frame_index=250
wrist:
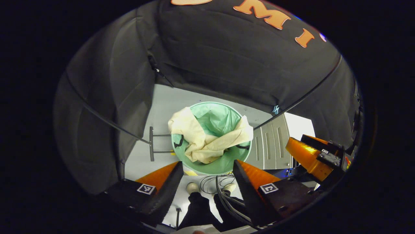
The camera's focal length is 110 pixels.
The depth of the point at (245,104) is 1112 mm.
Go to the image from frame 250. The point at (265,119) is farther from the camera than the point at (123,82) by 620 mm.
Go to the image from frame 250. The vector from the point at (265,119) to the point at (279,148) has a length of 705 mm.
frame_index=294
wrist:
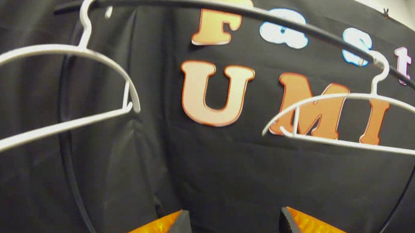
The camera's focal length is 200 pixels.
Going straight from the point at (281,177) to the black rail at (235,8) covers 875 mm.
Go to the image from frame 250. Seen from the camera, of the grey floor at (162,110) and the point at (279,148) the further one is the grey floor at (162,110).
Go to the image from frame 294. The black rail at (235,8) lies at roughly 192 mm from the camera.
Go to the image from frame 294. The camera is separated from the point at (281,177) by 839 mm.
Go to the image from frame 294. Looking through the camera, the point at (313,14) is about 735 mm away.
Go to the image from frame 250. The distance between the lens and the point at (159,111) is 932 mm.
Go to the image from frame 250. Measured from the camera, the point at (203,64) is 737 mm away.
